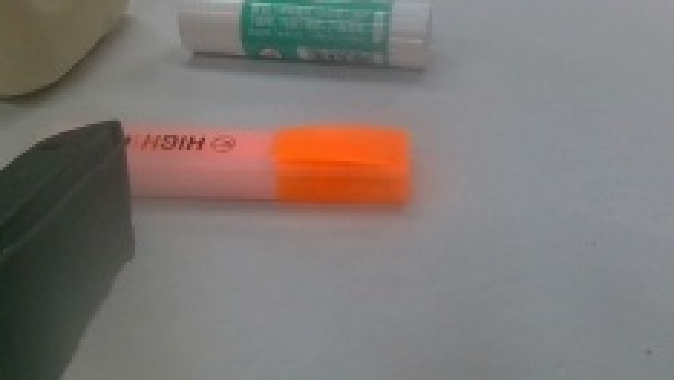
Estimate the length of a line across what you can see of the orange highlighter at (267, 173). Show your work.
Real span: about 2.1 cm
Opposite edges: (267, 130), (267, 200)
Apparent span = 200 - 130 = 70 px
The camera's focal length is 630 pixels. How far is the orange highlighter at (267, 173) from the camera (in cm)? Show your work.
Distance from the camera = focal length * real span / apparent span = 630 * 2.1 / 70 = 18.9 cm
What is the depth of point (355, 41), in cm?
23.1
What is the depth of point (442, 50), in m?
0.252
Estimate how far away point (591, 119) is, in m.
0.216
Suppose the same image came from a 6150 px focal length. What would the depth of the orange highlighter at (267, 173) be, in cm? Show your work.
Distance from the camera = focal length * real span / apparent span = 6150 * 2.1 / 70 = 184.5 cm
